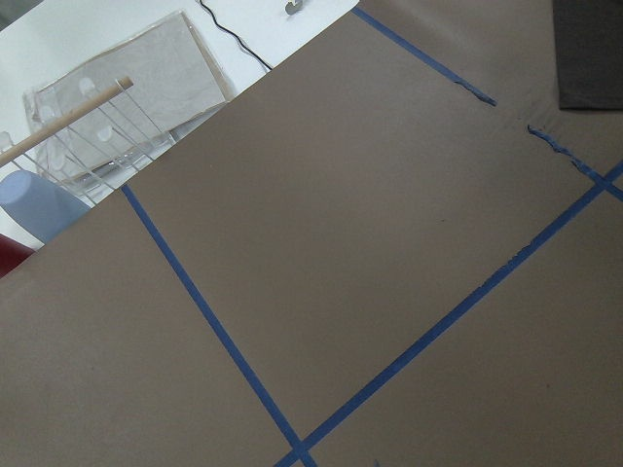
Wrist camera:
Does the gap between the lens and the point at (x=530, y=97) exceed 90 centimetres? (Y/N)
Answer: N.
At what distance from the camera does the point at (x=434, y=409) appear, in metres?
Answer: 0.412
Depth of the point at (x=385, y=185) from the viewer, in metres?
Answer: 0.514
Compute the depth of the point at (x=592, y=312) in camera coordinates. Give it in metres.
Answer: 0.416
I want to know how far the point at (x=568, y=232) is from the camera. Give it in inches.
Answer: 17.7
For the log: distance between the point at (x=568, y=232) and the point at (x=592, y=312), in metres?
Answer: 0.082
